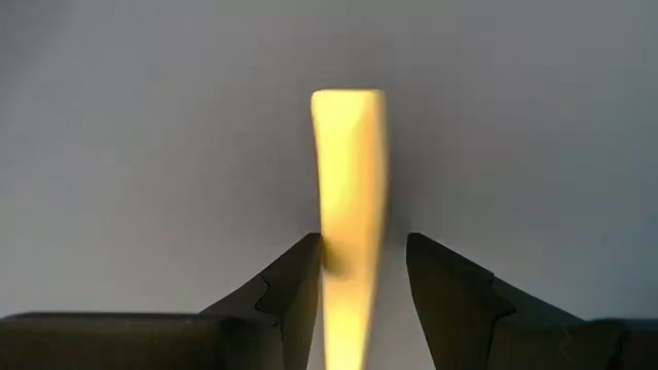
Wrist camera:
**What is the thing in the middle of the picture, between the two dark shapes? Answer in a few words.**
A long, thin yellow object

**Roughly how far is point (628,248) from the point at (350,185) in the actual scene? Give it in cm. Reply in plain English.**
About 9.6 cm.

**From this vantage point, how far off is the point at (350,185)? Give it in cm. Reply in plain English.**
The camera is 9.5 cm from the point at (350,185).

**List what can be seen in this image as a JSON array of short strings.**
["long yellow object", "two black gripper fingers", "plain grey surface"]

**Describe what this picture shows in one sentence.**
Two black gripper fingers sit on either side of a slightly blurry, long yellow object against a plain grey surface.

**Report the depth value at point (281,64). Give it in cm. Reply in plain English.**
9.6 cm.

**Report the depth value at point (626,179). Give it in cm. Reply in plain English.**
Maybe 10.2 cm.

